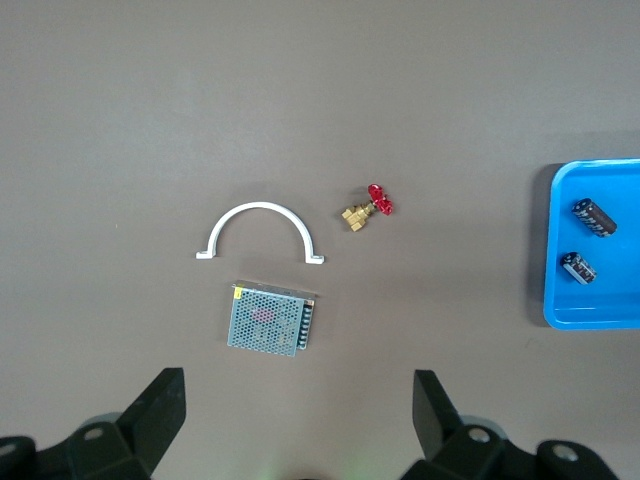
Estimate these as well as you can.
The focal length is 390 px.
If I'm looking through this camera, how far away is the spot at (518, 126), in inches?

23.0

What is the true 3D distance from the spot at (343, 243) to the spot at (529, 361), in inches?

14.7

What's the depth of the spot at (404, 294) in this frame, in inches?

24.9

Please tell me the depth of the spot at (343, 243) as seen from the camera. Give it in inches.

24.4

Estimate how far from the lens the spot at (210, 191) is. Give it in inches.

24.0

